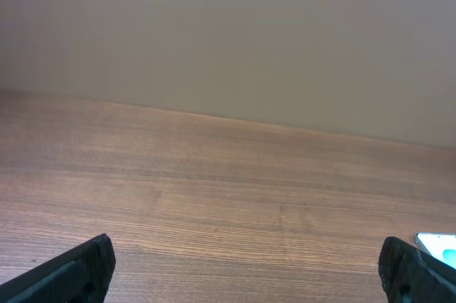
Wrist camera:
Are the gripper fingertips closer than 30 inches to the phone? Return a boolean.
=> True
